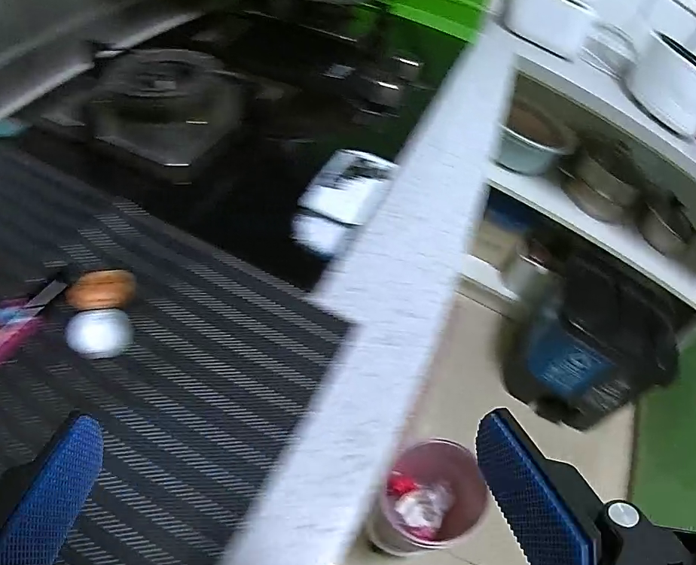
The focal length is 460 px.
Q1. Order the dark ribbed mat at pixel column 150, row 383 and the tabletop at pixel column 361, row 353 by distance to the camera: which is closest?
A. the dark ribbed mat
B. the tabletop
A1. A

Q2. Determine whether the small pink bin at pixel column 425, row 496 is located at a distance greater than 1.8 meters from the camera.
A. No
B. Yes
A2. A

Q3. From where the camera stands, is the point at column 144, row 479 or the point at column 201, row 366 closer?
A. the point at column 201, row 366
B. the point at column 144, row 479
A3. B

